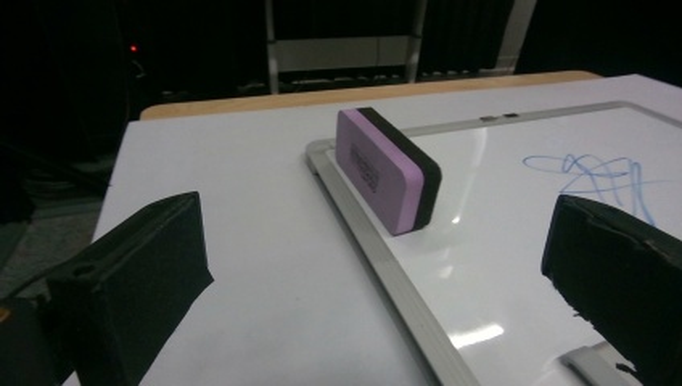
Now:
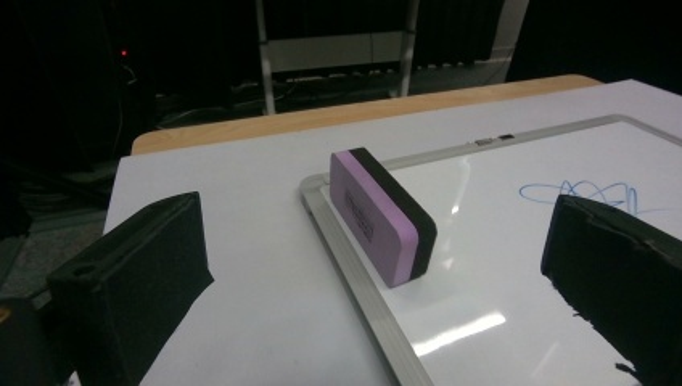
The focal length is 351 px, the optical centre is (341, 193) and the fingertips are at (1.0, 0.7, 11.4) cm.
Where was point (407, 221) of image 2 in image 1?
[413, 164]
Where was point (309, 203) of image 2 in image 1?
[315, 163]
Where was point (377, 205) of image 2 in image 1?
[383, 151]
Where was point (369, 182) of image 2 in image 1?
[375, 133]
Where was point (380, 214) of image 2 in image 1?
[386, 159]
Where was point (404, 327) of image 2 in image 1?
[408, 270]
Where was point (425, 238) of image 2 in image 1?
[430, 181]
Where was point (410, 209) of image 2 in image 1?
[416, 155]
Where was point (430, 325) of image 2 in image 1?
[434, 269]
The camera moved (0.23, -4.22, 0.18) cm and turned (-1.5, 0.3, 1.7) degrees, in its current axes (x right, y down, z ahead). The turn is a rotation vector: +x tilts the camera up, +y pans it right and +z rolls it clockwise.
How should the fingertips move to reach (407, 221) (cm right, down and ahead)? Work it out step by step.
Same point in image 1: (413, 164)
Lens distortion: small
Without the rotation = (413, 164) rotated by (1.5, -0.3, -1.7) degrees = (410, 153)
Parallax in y = 153 - 221 = -68 px
Pixels from centre = 153 - 193 = -40 px
Depth = (focal length * move down - pixels from centre * move ahead) / parallax = (351 * (-4.22) - (-40) * 0.18) / (-68) = (-1481.22 - (-7.2)) / (-68) = -1474.02 / (-68) = 21.7 cm
Right of the camera = (x - centre x) * depth / focal length = (407 - 341) * 21.7 / 351 = 4.1 cm
Down from the camera = (y - centre y) * depth / focal length = (221 - 193) * 21.7 / 351 = 1.7 cm
Offset = (right, down, depth) - fingertips = (4.1, 1.7, 21.7) - (1.0, 0.7, 11.4) = (3.1, 1.0, 10.3) cm
Between the fingers? no
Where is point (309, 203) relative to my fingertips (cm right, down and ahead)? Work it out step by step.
Same point in image 1: (315, 163)
Lens distortion: small
Without the rotation = (315, 163) rotated by (1.5, -0.3, -1.7) degrees = (312, 155)
Parallax in y = 155 - 203 = -48 px
Pixels from centre = 155 - 193 = -38 px
Depth = (focal length * move down - pixels from centre * move ahead) / parallax = (351 * (-4.22) - (-38) * 0.18) / (-48) = (-1481.22 - (-6.84)) / (-48) = -1474.38 / (-48) = 30.7 cm
Right of the camera = (x - centre x) * depth / focal length = (309 - 341) * 30.7 / 351 = -2.8 cm
Down from the camera = (y - centre y) * depth / focal length = (203 - 193) * 30.7 / 351 = 0.9 cm
Offset = (right, down, depth) - fingertips = (-2.8, 0.9, 30.7) - (1.0, 0.7, 11.4) = (-3.8, 0.2, 19.3) cm
Between the fingers? no
